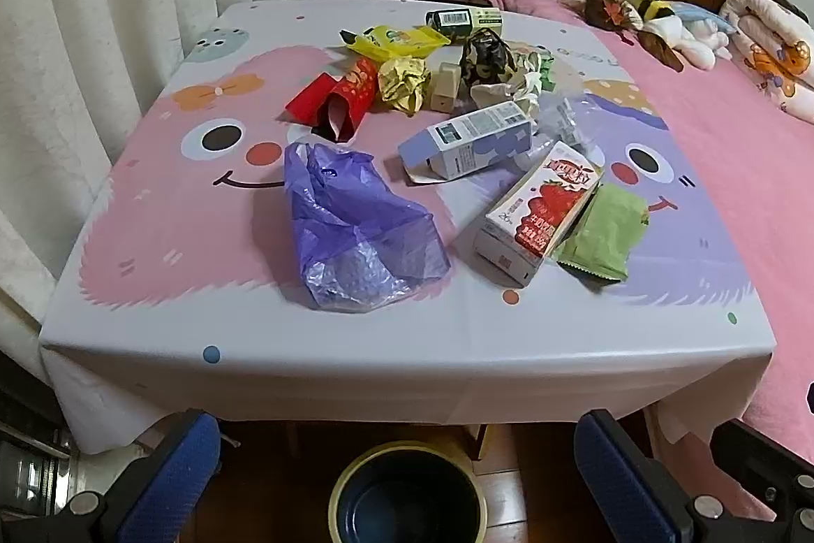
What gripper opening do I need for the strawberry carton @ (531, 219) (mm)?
Approximately 51 mm

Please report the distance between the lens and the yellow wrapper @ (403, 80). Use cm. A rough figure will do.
Approximately 39 cm

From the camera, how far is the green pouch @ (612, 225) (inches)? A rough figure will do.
Approximately 12 in

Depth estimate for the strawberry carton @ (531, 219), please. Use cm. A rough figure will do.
Approximately 29 cm

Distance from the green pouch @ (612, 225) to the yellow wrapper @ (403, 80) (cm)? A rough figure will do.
Approximately 24 cm

